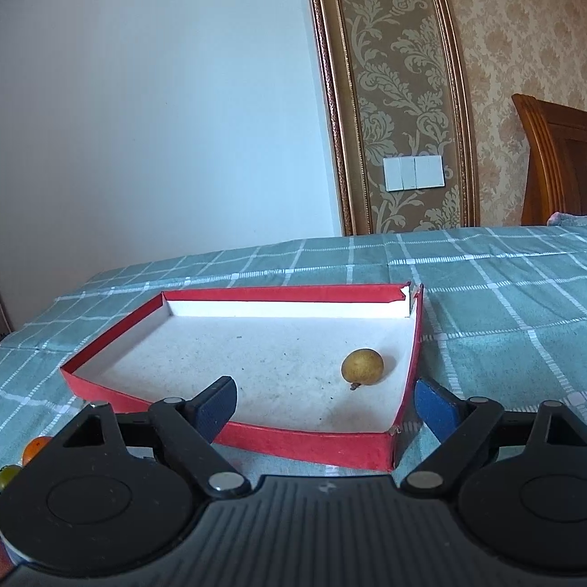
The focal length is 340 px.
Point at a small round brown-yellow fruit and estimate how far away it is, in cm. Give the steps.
Pixel: (363, 365)
Endpoints: (341, 373), (383, 361)
Size in the image = √((383 - 341)² + (373 - 361)²) = 44 px
Real size ≈ 3.1 cm
Distance from the camera = focal length · real size / size in the image = 340 · 3.1 / 44 = 24.0 cm
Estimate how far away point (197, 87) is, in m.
0.715
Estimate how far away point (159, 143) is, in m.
0.755
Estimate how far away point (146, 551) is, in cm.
3.5
